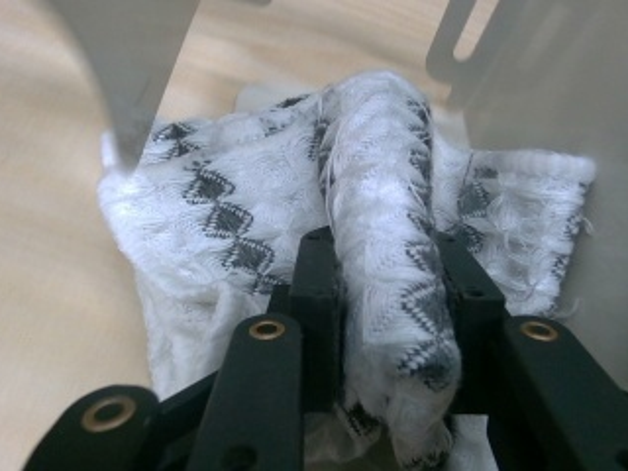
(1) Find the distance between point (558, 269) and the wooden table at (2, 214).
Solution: approximately 14.7 centimeters
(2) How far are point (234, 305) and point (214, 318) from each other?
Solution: approximately 0.5 centimeters
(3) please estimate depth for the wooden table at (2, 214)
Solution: approximately 11.7 centimeters
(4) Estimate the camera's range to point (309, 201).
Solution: approximately 10.9 centimeters
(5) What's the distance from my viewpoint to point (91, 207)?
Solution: approximately 11.2 centimeters
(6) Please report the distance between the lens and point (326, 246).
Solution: approximately 9.2 centimeters
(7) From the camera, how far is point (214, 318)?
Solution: approximately 9.1 centimeters
